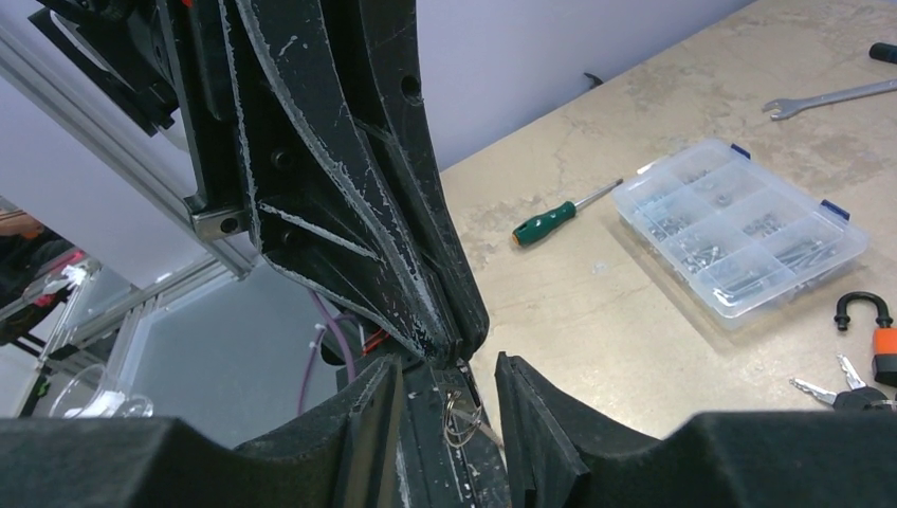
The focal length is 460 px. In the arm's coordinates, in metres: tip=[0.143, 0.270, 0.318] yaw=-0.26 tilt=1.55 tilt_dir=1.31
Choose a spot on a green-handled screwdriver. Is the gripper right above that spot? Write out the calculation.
Green-handled screwdriver: pixel (533, 230)
Where the gripper would land: (451, 341)
Error right in the image ≈ -0.017 m (measured parallel to the ground, though from here the point appears right of the landing spot)
Error up in the image ≈ 0.335 m
Image right, in the arm's axes = (cos(yaw), sin(yaw)) = (cos(-0.26), sin(-0.26)) = (0.966, -0.257)
Image up, in the arm's axes = (-sin(yaw), cos(yaw)) = (0.257, 0.966)
Move = error right × image right + error up × image up = -0.017 × (0.966, -0.257) + 0.335 × (0.257, 0.966) = (0.070, 0.328) m
New position = tip + move = (0.143, 0.270) + (0.070, 0.328) = (0.213, 0.598) m
Distance to move = √(0.070² + 0.328²) = 0.335 m
Lined up (within 0.02 m)? 0.335 ≥ 0.02, so no
